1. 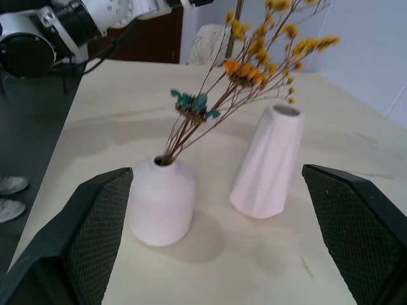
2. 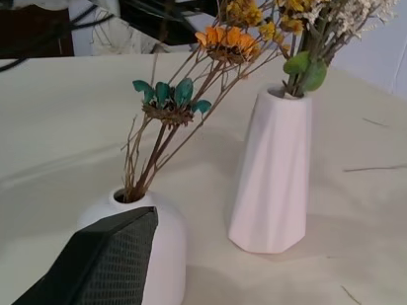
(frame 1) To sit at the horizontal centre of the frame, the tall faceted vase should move left.
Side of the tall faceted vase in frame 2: right.
